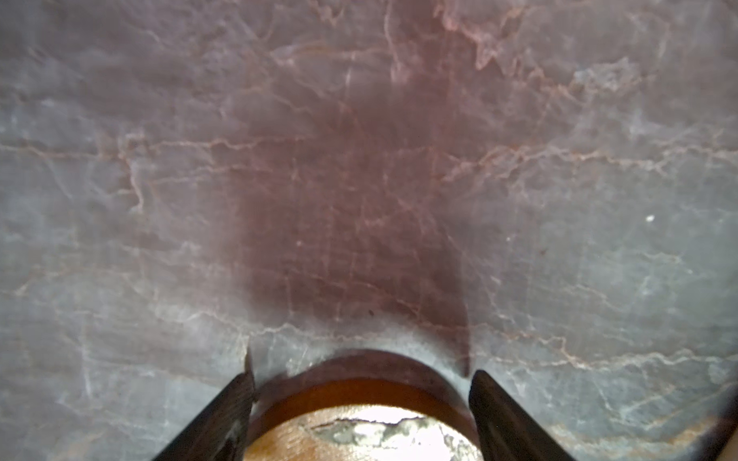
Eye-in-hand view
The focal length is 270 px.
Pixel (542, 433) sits 0.07m from the camera.
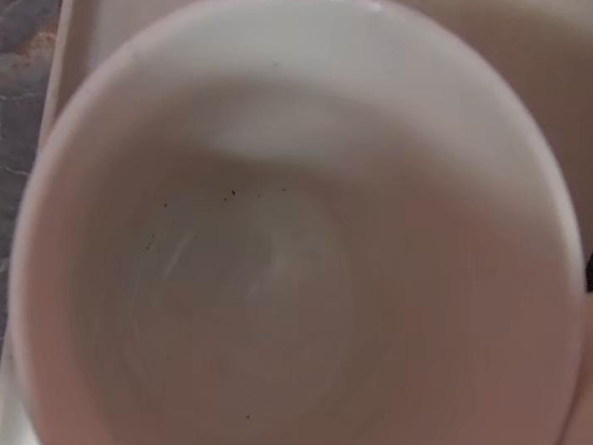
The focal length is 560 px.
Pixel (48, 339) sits 0.07m from the camera.
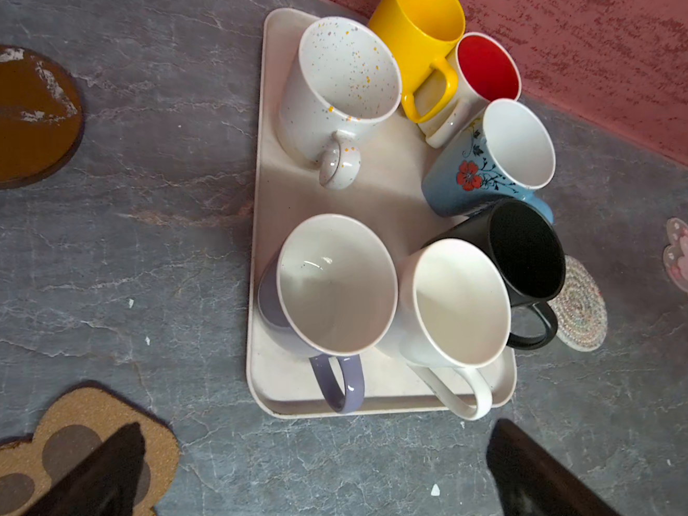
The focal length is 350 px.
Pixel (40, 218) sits 0.24m from the camera.
